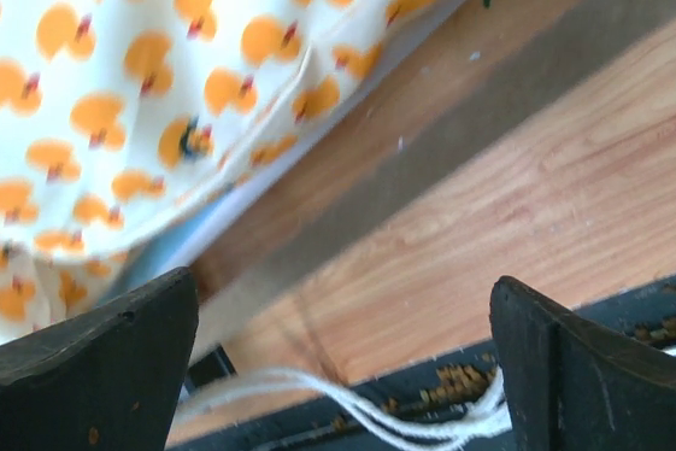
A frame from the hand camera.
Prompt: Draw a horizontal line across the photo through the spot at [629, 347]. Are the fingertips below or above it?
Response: above

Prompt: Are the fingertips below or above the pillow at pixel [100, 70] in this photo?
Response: below

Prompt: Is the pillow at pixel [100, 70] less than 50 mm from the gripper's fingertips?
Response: no

